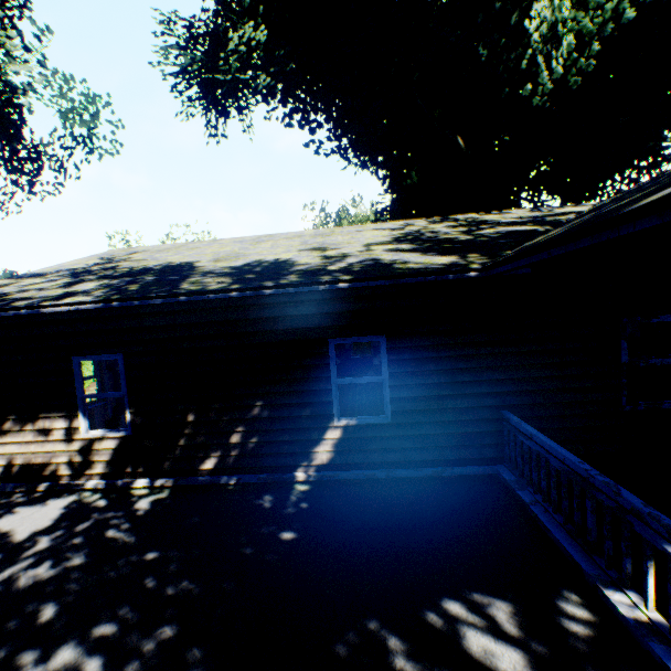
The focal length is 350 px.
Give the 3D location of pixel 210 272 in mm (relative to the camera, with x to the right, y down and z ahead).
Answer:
(-2313, -1166, 6517)

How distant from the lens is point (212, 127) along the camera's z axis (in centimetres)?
1598

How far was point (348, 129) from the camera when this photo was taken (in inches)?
681

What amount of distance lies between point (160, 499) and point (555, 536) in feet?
20.5

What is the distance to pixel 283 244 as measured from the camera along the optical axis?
9.05m

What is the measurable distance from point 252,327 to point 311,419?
2046 millimetres

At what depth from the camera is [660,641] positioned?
2917mm

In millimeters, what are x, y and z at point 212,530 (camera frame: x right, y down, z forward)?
(-1859, 2947, 5295)

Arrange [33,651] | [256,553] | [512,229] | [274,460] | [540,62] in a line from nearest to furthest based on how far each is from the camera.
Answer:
[33,651], [256,553], [274,460], [512,229], [540,62]

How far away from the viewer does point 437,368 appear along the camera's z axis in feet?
20.7

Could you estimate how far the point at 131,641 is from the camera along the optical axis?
348 cm

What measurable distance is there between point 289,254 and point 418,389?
382 cm

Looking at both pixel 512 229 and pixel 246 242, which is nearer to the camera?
pixel 512 229

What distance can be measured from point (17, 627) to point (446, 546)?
16.2 ft

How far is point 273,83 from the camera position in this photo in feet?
47.2

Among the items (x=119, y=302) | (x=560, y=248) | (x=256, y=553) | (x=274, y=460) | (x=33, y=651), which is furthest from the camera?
(x=274, y=460)

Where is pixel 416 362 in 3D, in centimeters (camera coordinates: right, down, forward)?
(146, 49, 634)

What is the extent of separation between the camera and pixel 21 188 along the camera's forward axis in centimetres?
1746

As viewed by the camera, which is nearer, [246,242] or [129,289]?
[129,289]

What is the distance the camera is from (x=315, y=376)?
6.50 meters

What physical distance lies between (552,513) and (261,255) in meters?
6.83

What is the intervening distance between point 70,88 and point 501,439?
23463mm

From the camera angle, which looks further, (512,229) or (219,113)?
(219,113)
